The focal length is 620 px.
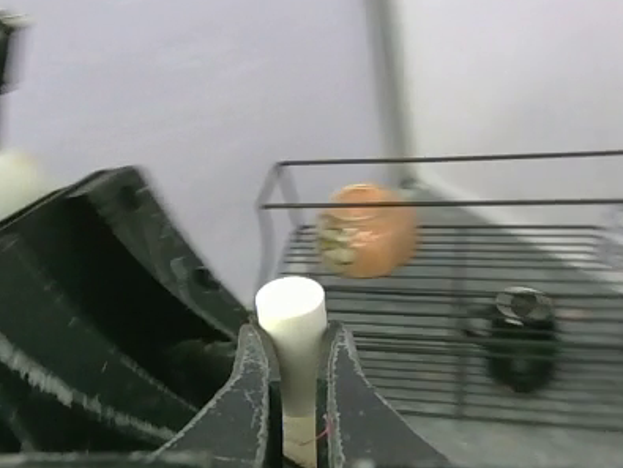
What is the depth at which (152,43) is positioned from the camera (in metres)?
0.728

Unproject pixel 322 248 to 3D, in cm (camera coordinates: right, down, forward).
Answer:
(1.3, 1.7, 71.5)

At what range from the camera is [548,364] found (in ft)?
2.341

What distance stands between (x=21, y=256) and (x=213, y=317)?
53 millimetres

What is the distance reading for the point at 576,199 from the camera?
31.82 inches

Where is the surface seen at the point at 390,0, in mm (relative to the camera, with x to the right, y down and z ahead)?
(112, -329, 881)

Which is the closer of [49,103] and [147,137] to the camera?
[49,103]

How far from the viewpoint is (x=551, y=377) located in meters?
0.728

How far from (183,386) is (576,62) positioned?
0.664 meters

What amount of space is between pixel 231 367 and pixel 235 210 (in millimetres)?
754

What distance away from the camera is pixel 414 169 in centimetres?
106.0

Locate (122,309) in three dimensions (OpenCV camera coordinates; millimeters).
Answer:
(-54, 22, 176)

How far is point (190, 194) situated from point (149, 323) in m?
0.690

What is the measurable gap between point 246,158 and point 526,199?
0.407 meters

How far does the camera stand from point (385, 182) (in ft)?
3.597

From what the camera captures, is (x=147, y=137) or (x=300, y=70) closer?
(x=147, y=137)

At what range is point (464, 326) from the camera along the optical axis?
2.501 feet

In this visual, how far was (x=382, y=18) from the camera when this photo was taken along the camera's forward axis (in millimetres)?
909

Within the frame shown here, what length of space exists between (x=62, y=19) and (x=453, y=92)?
1.702 feet

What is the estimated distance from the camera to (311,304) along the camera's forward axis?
132 mm

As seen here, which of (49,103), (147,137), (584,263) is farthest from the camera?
(584,263)

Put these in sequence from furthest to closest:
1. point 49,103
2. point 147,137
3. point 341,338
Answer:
1. point 147,137
2. point 49,103
3. point 341,338

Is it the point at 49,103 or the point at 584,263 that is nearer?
the point at 49,103
